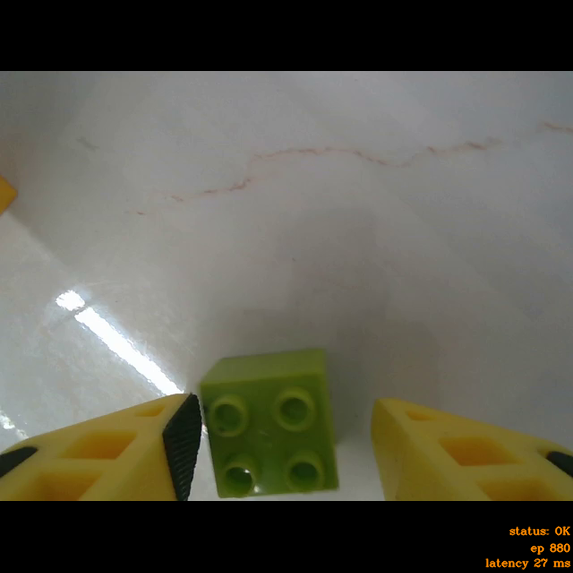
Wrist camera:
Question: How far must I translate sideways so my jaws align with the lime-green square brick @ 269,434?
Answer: 0.005 m left

